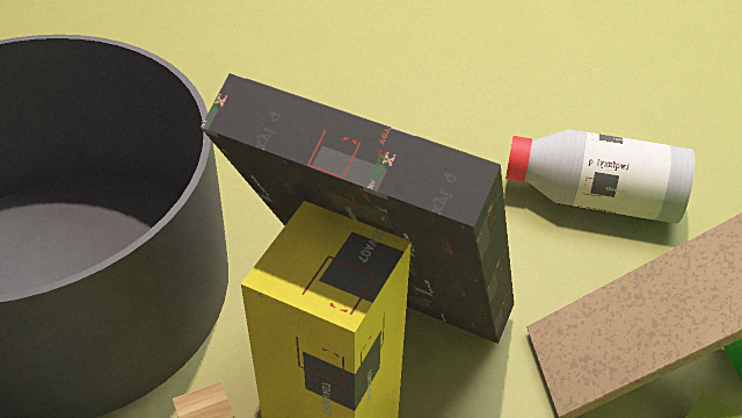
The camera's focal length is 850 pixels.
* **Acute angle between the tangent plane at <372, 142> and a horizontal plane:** 26°
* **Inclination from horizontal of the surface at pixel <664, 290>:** 37°
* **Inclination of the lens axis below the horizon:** 47°
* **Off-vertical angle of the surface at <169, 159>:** 2°
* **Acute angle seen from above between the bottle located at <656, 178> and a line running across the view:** 13°
